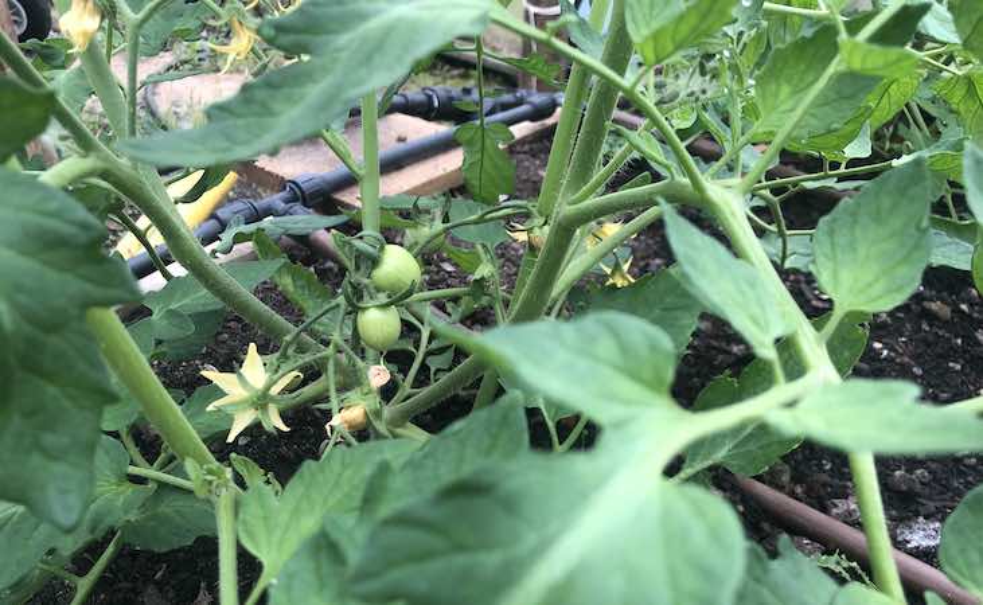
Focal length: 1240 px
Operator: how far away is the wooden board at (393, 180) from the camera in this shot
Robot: 32.2 inches
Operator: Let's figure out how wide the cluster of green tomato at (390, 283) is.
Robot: 0.7 inches
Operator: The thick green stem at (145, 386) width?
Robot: 0.3 inches
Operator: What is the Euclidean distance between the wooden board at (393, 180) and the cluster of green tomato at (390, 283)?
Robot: 14.4 inches
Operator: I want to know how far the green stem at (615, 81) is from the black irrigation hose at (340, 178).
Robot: 17.6 inches
